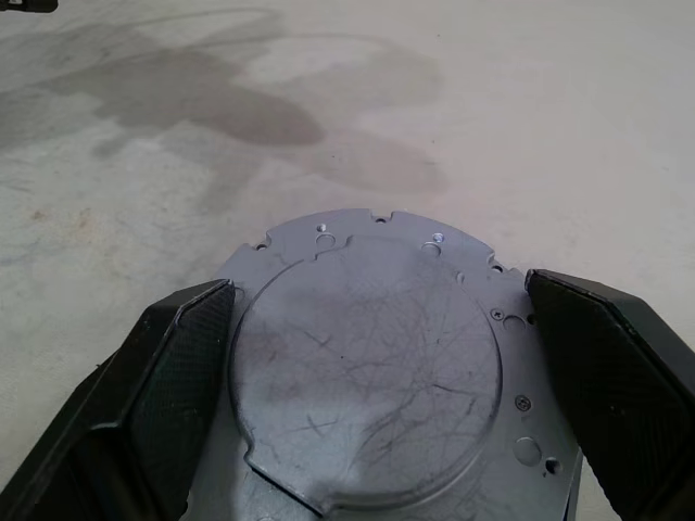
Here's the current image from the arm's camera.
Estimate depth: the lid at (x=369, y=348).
9.3 centimeters.

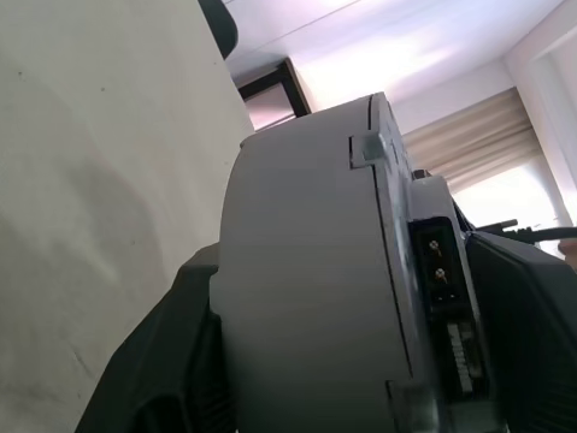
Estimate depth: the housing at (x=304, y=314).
7.0 centimeters.

